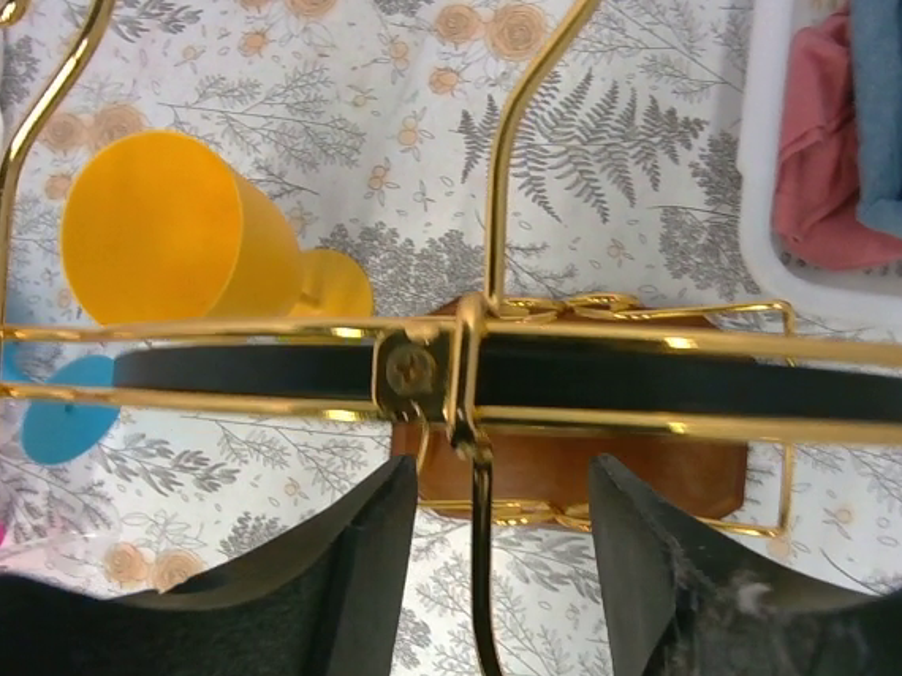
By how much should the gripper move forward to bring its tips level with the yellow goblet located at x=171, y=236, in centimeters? 15.5 cm more.
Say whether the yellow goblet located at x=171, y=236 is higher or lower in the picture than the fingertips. The yellow goblet located at x=171, y=236 is higher in the picture.
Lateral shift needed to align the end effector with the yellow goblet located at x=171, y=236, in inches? Probably 6.1 in to the left.
